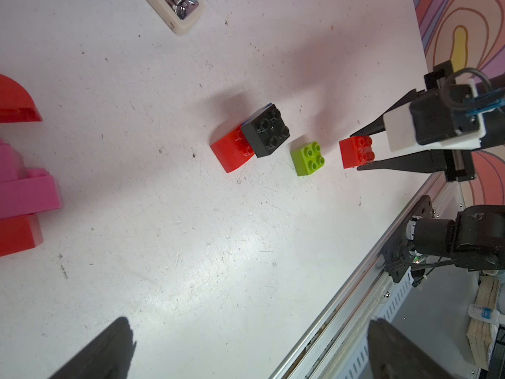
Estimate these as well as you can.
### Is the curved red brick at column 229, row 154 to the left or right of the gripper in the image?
left

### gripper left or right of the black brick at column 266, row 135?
left

